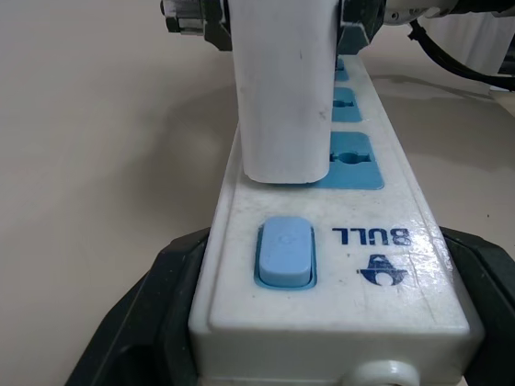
- Before I do anything, I need to know how wide the blue rocker switch is. Measure in inches. Return JSON.
- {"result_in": 0.5}
- Depth estimate for the blue rocker switch, please. Measure in inches. Return JSON.
- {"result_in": 3.0}
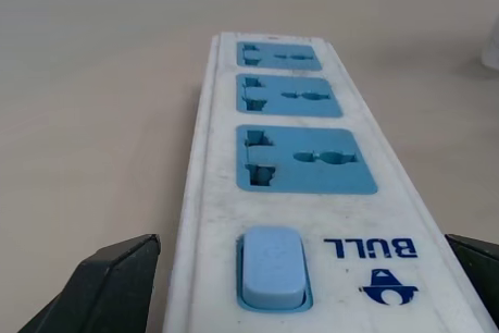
- Before I do anything, I need to know how wide the pale blue switch is. Measure in inches. Return JSON.
- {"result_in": 0.4}
- Depth estimate for the pale blue switch, please. Measure in inches. Return JSON.
- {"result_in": 3.0}
